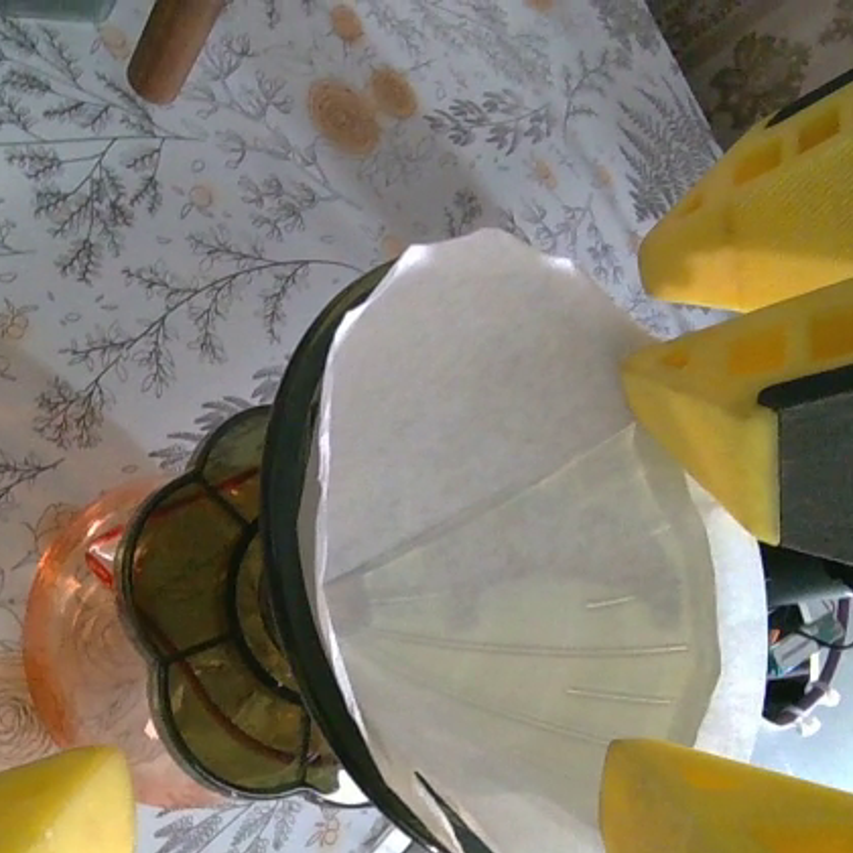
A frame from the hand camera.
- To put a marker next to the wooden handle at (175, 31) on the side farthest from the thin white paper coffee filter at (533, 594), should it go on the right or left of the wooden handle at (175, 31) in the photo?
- left
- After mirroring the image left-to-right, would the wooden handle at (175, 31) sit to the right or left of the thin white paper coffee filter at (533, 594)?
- right
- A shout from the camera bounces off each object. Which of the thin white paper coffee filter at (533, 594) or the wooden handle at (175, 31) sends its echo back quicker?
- the thin white paper coffee filter
